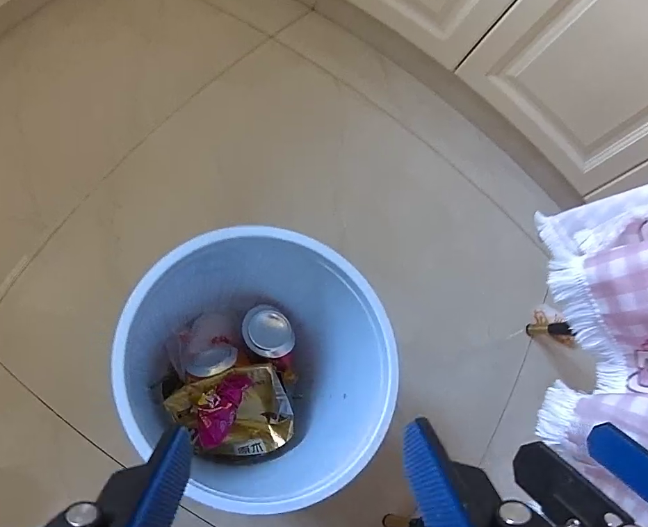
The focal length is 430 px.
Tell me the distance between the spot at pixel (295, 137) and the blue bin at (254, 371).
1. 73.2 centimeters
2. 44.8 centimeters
2
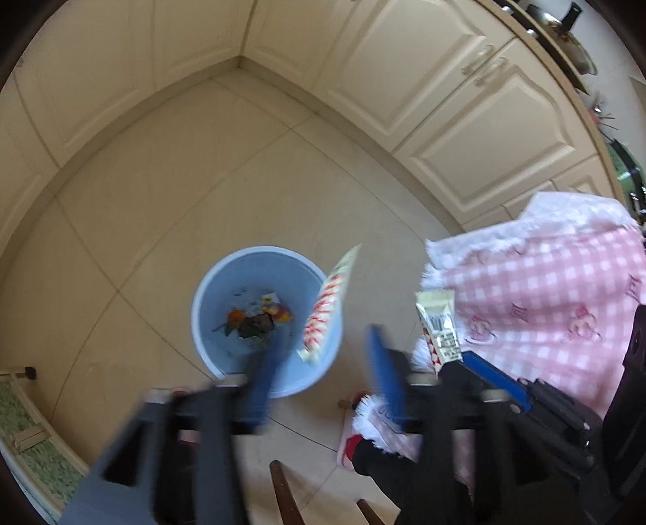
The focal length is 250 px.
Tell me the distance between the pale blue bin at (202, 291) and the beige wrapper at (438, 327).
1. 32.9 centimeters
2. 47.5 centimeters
1
